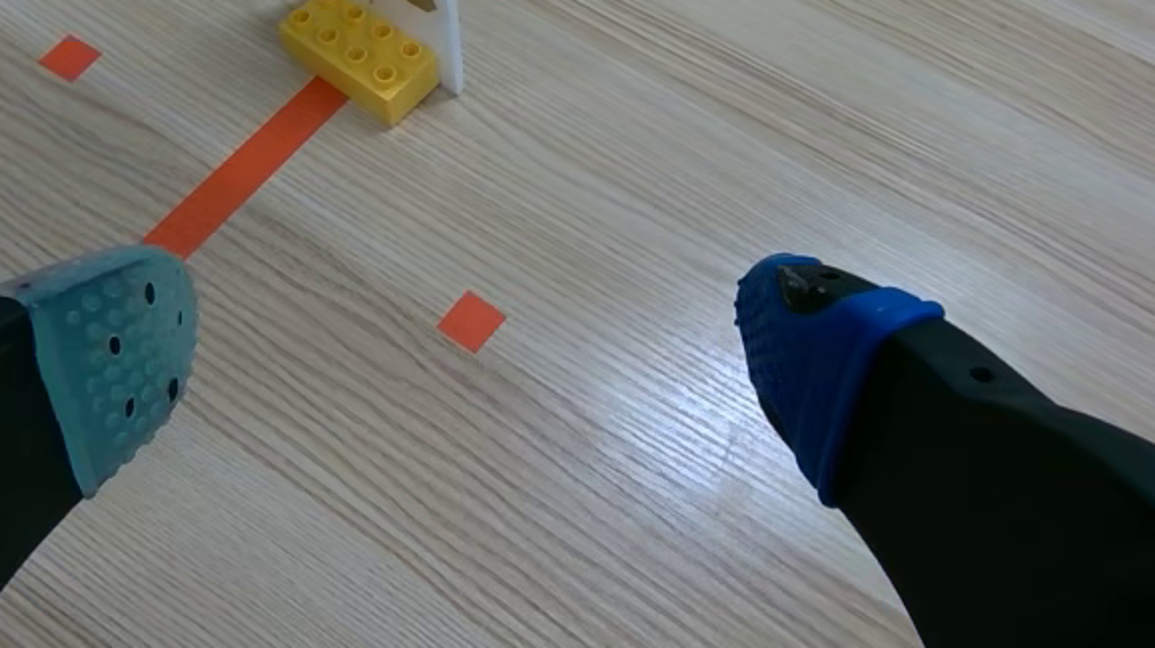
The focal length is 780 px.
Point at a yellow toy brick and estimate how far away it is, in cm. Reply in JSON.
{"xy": [348, 44], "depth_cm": 33.5}
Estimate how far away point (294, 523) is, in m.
0.264
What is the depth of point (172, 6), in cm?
36.2
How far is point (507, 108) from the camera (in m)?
0.354
